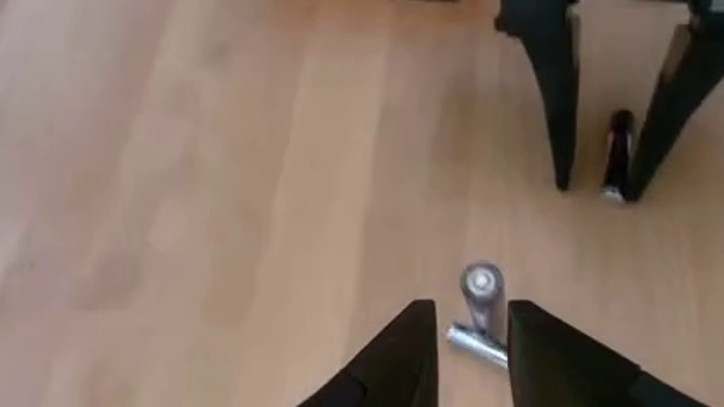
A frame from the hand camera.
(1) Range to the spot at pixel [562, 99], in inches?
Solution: 9 inches.
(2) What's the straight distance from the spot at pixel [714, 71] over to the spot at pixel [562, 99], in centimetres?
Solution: 6 centimetres.
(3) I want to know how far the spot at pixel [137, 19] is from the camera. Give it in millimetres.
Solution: 369 millimetres.
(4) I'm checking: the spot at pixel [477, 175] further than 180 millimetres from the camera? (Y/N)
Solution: Y.
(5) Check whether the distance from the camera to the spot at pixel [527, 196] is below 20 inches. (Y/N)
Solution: Y.
